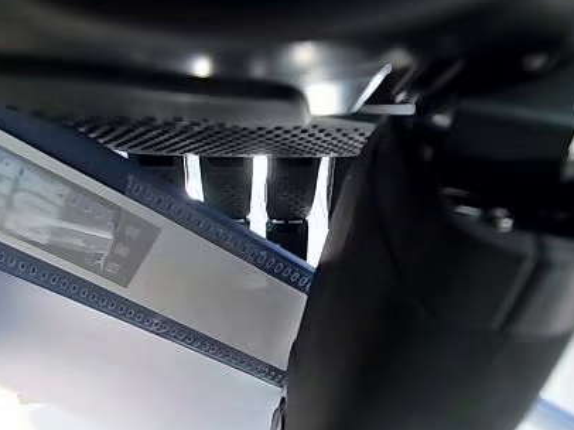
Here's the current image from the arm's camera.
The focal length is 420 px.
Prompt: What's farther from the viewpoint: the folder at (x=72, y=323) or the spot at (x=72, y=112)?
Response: The folder at (x=72, y=323)

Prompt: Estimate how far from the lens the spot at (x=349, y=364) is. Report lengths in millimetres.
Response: 58 millimetres

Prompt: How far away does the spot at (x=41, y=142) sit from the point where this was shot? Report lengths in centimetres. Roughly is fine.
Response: 8 centimetres

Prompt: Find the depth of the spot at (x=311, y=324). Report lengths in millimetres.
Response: 68 millimetres

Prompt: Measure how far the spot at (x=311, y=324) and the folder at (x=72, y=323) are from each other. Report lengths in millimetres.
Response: 74 millimetres

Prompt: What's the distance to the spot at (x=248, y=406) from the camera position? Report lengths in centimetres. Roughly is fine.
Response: 12 centimetres

